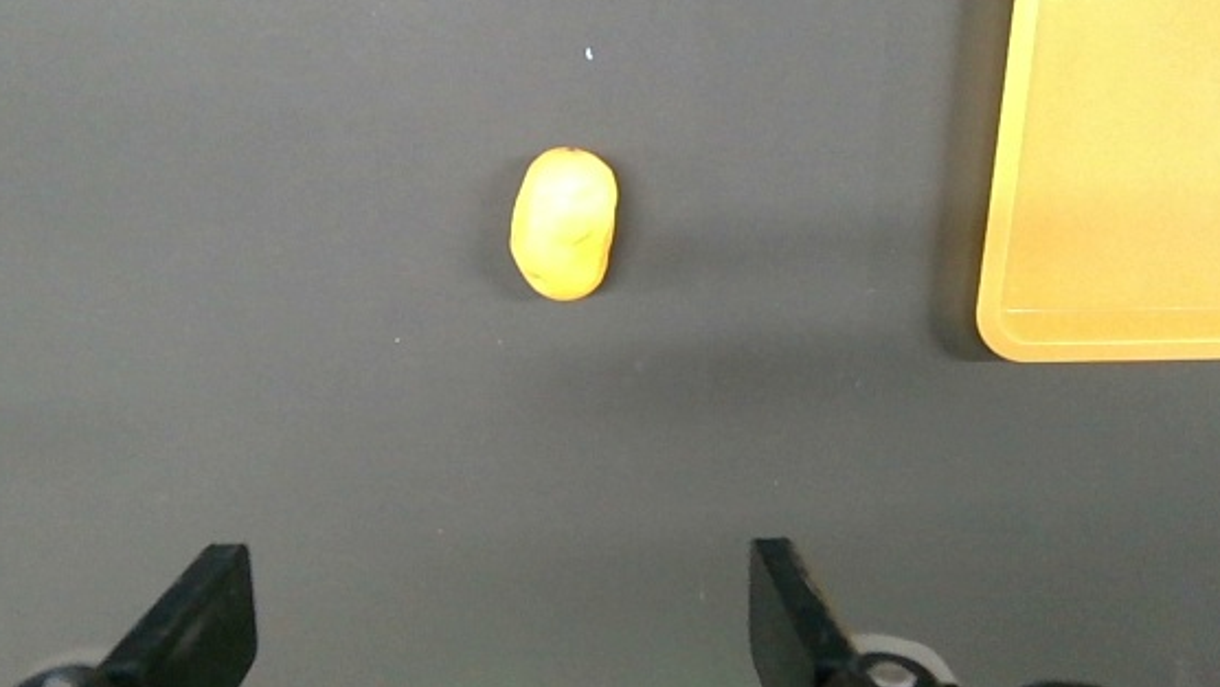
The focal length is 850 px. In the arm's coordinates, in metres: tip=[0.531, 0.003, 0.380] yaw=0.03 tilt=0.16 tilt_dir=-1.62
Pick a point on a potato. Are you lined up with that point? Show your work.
Potato: at (562, 216)
Spot straight below the gripper: (545, 242)
Offset right in the picture ≈ 0.010 m
Offset up in the picture ≈ 0.016 m
Picture right, in the arm's axes = (cos(yaw), sin(yaw)) = (cos(0.03), sin(0.03)) = (1.000, 0.030)
Picture up, in the arm's axes = (-sin(yaw), cos(yaw)) = (-0.030, 1.000)
Move = offset right · picture right + offset up · picture up = 0.010 · (1.000, 0.030) + 0.016 · (-0.030, 1.000) = (0.010, 0.016) m
New position = tip + move = (0.531, 0.003) + (0.010, 0.016) = (0.541, 0.019) m
Distance to move = √(0.010² + 0.016²) = 0.019 m
Lined up (within 0.02 m)? 0.019 < 0.02, so yes
